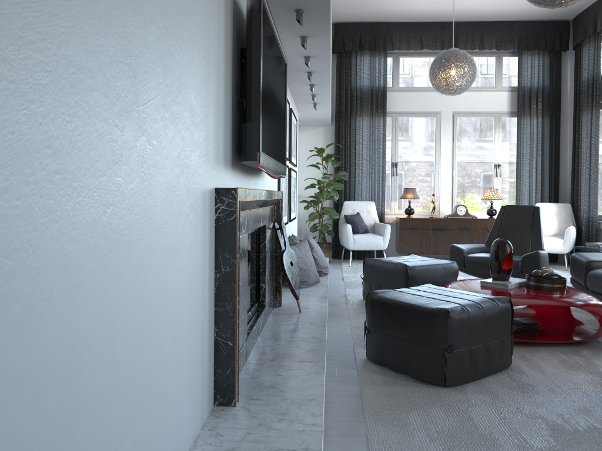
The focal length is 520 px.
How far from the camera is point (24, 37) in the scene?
26.9 inches

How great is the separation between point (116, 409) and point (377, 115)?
6623 mm

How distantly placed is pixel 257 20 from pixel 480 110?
19.3ft

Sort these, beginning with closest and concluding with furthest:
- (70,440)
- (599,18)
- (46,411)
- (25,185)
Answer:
1. (25,185)
2. (46,411)
3. (70,440)
4. (599,18)

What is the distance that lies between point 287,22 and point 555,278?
7.48 feet

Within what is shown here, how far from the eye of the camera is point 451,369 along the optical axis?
242cm

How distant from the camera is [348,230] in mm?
6551

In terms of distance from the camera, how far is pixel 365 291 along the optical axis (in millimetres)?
4355

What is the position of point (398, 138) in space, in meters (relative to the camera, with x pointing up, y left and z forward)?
(0.93, -1.38, 7.35)

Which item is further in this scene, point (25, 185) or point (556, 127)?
point (556, 127)

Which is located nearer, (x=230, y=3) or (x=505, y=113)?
(x=230, y=3)

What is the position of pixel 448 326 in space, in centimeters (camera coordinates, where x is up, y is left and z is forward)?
(-57, -68, 241)

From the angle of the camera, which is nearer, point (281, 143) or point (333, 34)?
point (281, 143)

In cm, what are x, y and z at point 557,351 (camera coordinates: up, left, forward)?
(-85, -148, 300)

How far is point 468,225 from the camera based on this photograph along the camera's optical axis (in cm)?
681

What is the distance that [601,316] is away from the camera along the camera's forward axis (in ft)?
9.93

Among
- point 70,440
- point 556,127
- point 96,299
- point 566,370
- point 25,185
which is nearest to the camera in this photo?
point 25,185

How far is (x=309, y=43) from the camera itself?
341cm

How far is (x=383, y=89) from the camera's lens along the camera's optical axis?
721 cm

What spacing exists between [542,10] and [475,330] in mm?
5694

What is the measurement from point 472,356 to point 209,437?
1424 millimetres

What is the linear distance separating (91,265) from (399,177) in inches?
265

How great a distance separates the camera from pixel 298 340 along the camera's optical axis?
2661mm
